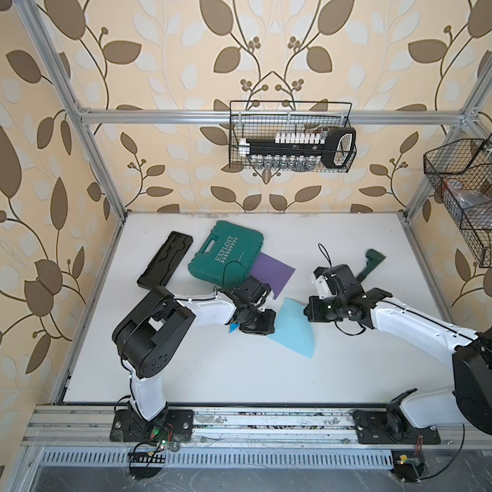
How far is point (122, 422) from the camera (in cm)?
74.5
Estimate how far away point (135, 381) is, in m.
0.542
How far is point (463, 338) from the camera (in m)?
0.469
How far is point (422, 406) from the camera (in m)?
0.581
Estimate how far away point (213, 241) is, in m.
1.122
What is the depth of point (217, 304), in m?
0.644
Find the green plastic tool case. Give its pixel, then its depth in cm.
(227, 256), 102.9 cm
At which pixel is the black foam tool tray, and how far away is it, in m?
(160, 271), 1.037 m
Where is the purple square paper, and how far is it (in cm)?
(267, 269), 109.5 cm
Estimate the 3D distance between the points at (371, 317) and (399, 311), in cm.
6.1
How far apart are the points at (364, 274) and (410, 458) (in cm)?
51.1
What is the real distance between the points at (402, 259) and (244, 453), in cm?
80.0
